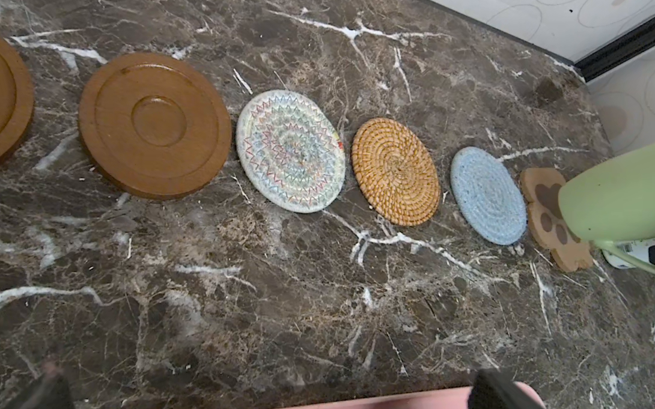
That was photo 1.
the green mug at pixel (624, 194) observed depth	44.7cm
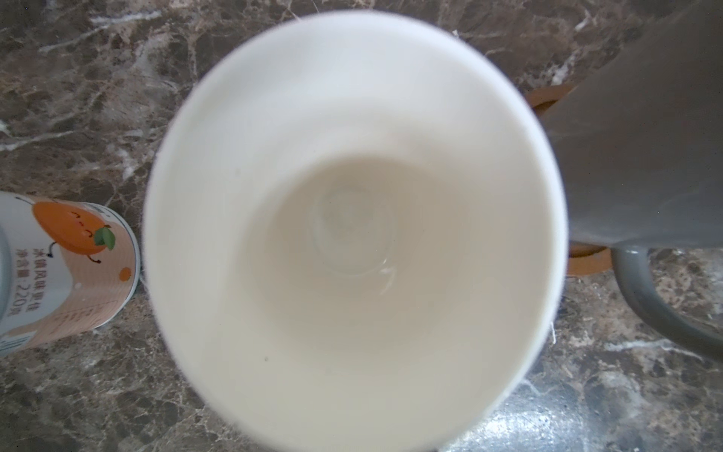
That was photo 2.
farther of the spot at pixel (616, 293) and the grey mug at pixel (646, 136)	the spot at pixel (616, 293)
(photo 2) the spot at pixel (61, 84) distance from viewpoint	16.9cm
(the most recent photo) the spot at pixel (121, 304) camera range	15.6cm
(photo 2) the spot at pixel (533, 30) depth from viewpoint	17.1cm
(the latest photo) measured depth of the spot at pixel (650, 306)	11.2cm
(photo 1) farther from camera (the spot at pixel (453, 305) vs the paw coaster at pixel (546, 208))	the paw coaster at pixel (546, 208)
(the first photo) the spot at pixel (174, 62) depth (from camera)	29.9cm
